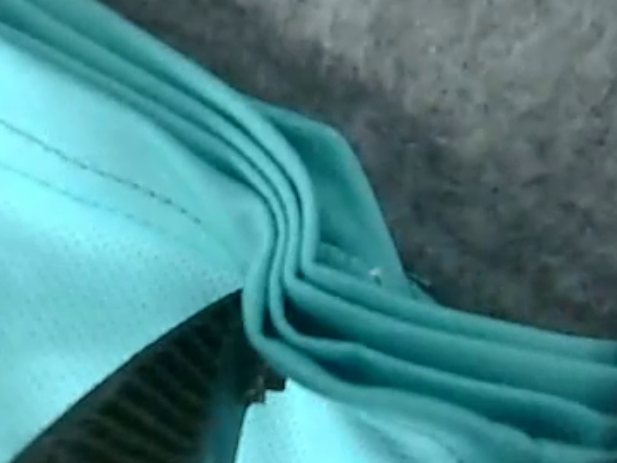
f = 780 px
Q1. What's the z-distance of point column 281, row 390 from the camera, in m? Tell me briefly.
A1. About 0.120 meters.

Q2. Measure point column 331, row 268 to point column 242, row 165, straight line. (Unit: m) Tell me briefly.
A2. roughly 0.019 meters

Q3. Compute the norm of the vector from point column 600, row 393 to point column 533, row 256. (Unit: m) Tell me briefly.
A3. Best guess: 0.021 meters.

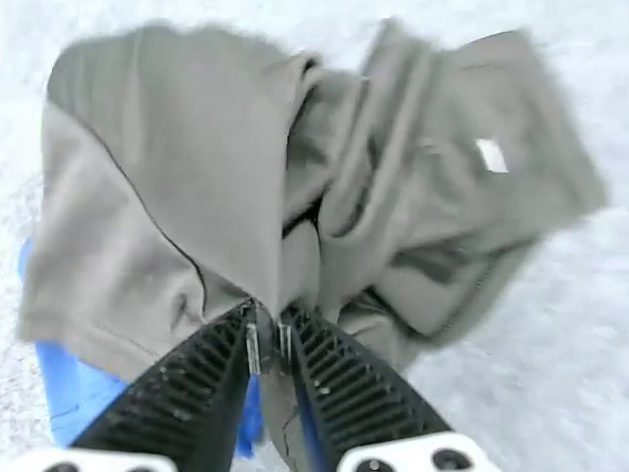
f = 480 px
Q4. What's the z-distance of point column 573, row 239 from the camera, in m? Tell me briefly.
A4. About 0.283 meters.

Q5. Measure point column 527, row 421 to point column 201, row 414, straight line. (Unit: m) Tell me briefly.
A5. roughly 0.259 meters

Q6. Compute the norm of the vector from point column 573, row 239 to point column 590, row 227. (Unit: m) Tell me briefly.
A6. Best guess: 0.012 meters.

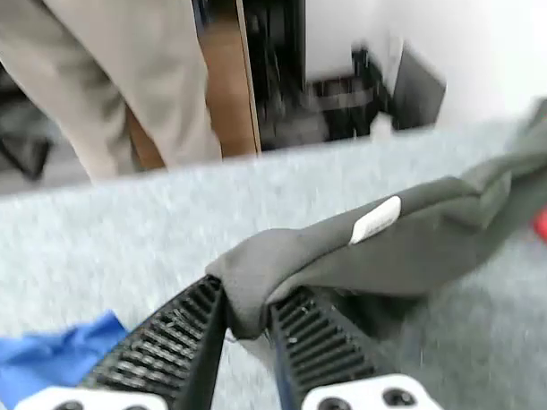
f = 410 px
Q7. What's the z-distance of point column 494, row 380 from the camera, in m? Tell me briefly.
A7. About 0.346 meters.

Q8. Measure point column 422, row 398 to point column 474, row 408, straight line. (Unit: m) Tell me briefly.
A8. roughly 0.322 meters

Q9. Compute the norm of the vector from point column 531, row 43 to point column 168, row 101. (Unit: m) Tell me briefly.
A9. Best guess: 0.701 meters.

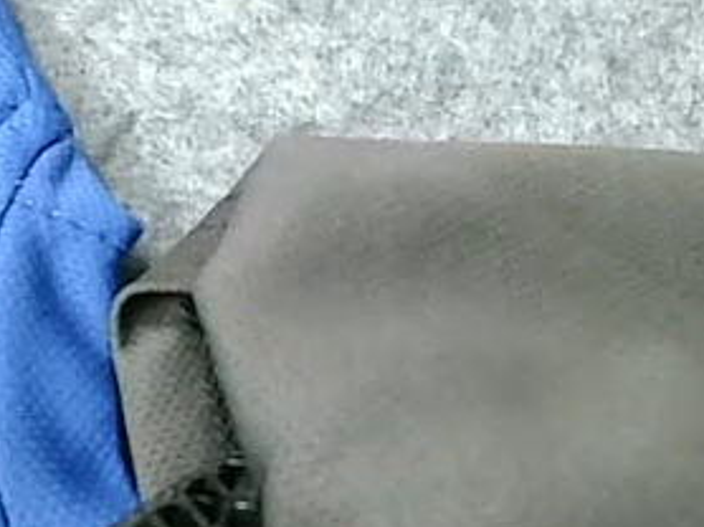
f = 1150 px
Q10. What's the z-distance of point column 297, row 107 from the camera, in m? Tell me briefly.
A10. About 0.177 meters.

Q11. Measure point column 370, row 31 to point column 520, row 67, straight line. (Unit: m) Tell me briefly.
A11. roughly 0.024 meters

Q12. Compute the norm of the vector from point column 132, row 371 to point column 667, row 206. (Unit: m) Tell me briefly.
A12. Best guess: 0.071 meters.

